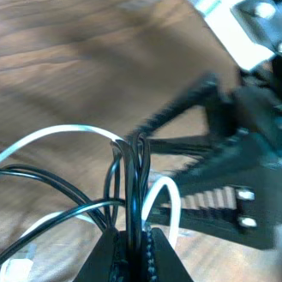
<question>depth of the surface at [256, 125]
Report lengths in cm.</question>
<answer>13.0 centimeters</answer>
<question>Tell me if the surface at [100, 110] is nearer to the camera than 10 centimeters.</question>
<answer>Nope</answer>
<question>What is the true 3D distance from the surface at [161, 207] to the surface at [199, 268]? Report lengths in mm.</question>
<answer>193 millimeters</answer>
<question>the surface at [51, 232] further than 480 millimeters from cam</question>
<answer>Nope</answer>
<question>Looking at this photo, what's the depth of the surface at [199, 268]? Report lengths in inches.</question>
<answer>12.1 inches</answer>
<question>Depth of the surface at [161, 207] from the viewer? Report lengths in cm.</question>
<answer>15.3 centimeters</answer>
